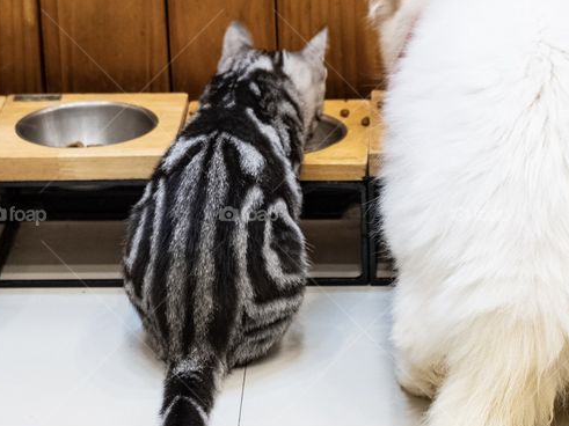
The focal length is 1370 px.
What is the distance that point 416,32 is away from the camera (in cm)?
329

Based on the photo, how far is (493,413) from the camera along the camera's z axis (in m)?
2.69

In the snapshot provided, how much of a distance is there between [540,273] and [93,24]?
5.86 feet

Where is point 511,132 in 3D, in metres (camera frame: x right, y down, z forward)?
(0.47, -0.17, 2.86)

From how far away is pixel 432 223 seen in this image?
9.39 ft

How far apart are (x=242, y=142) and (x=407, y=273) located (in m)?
0.58

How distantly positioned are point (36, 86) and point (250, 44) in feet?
2.45

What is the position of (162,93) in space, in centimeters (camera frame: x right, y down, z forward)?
(-36, -35, 404)

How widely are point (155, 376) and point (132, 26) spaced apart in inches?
47.4

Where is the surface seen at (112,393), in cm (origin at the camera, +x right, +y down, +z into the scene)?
(-40, 42, 319)

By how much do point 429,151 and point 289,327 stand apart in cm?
67

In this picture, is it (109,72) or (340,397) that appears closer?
(340,397)

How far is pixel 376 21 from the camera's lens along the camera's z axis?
3606 mm

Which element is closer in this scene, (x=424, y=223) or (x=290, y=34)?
(x=424, y=223)

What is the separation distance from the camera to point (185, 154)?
10.8 feet

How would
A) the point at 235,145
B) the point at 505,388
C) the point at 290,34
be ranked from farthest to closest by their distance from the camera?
the point at 290,34, the point at 235,145, the point at 505,388

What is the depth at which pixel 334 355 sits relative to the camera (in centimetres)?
333

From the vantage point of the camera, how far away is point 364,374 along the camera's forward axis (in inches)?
128

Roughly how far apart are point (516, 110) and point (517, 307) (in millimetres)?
436

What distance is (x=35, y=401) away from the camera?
10.4ft

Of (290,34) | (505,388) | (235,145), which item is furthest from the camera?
(290,34)

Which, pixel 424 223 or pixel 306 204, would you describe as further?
pixel 306 204

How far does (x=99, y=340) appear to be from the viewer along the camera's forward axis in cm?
343
